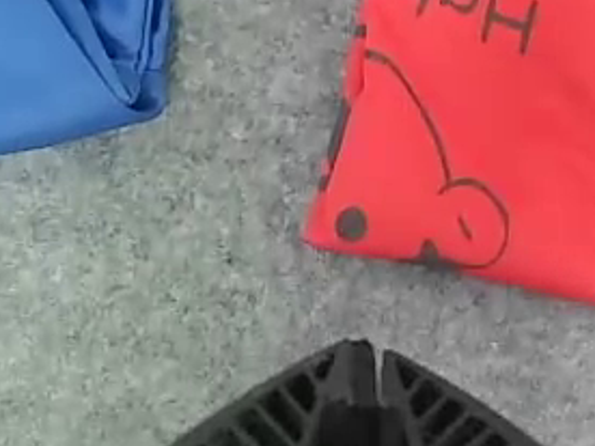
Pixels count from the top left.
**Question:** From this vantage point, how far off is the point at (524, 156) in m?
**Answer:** Around 0.281m.

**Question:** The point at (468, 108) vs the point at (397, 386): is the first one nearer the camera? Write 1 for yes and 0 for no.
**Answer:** 0

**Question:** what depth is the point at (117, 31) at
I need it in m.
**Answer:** Around 0.276m.

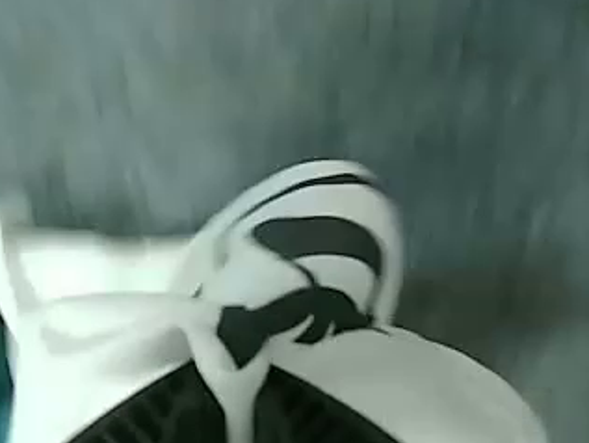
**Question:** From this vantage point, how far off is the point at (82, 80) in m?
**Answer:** Around 0.297m.

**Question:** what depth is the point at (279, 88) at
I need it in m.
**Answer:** Around 0.281m.

